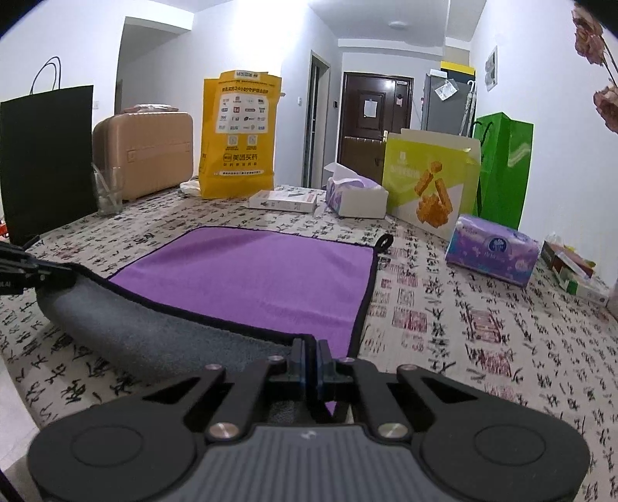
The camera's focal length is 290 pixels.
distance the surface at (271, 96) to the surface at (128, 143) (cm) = 36
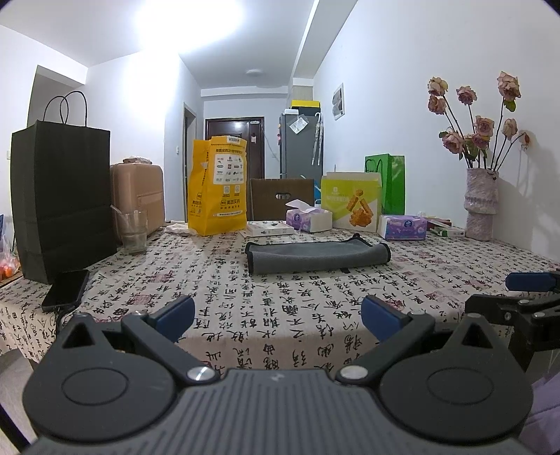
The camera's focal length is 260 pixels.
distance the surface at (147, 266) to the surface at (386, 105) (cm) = 171
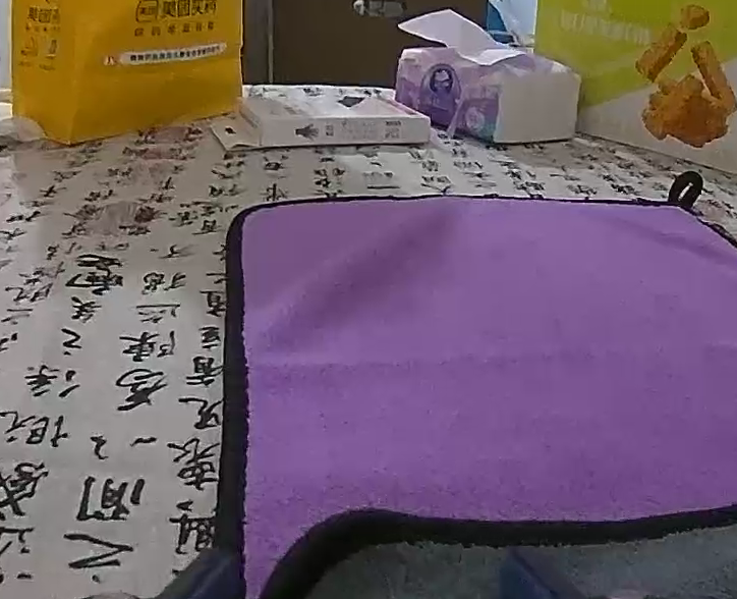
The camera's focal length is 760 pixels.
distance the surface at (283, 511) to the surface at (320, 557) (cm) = 5
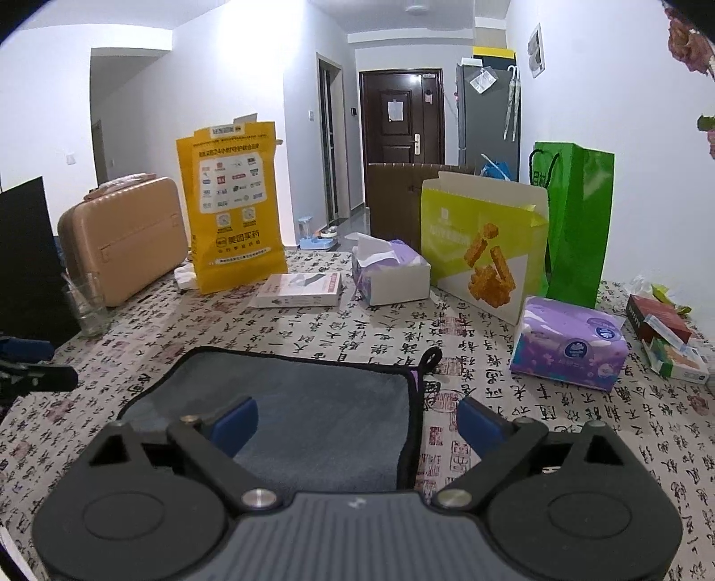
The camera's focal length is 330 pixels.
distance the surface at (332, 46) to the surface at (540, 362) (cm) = 429
